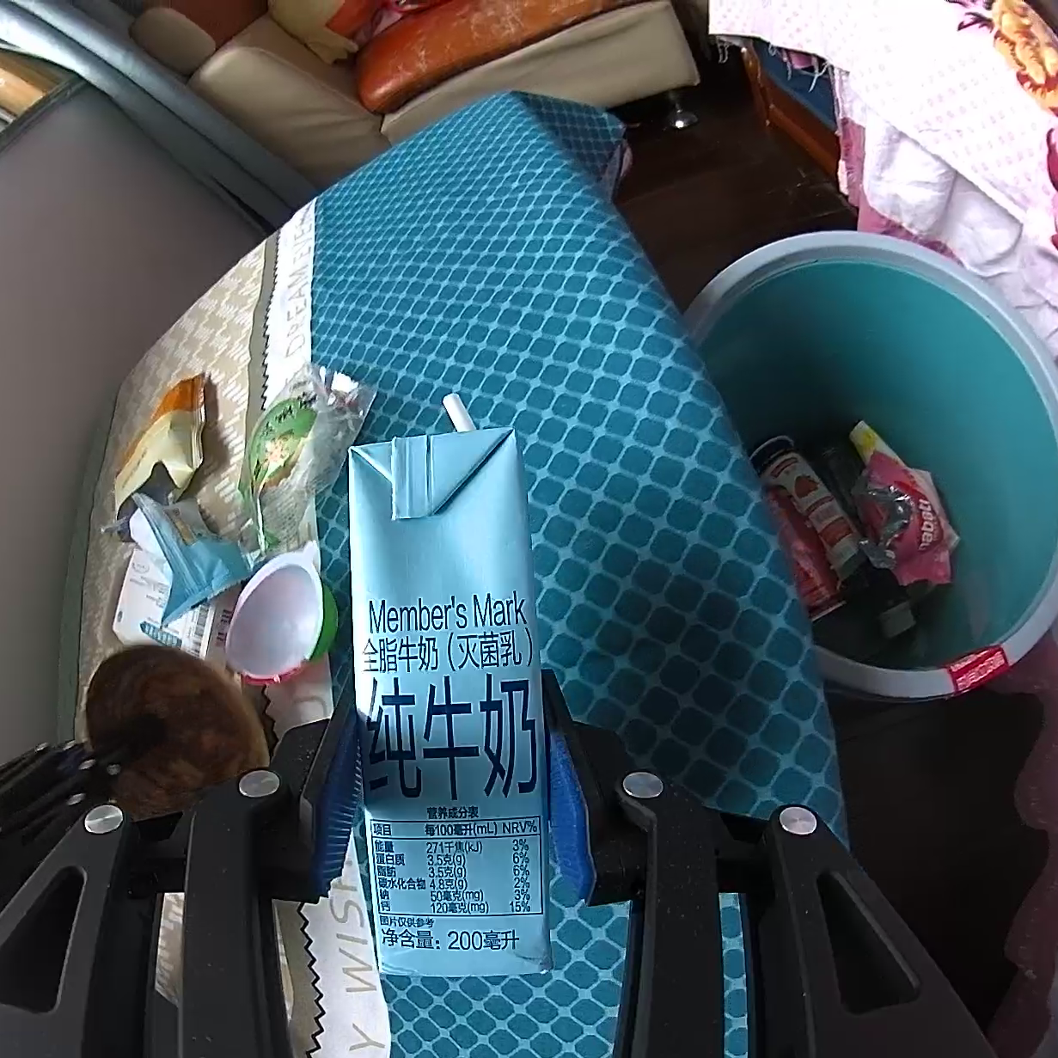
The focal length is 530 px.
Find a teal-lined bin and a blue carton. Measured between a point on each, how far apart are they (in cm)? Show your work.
Teal-lined bin: pixel (826, 331), depth ≈ 24.0 cm
Blue carton: pixel (449, 669), depth ≈ 10.7 cm
Offset across the image ≈ 27.8 cm
Depth offset = 24.0 − 10.7 = 13.3 cm
Straight-line distance = √(offset across the image² + depth offset²) = √(27.8² + 13.3²) = 30.8 cm
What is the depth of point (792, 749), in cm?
12.2
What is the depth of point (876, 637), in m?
0.302
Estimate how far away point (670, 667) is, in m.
0.150
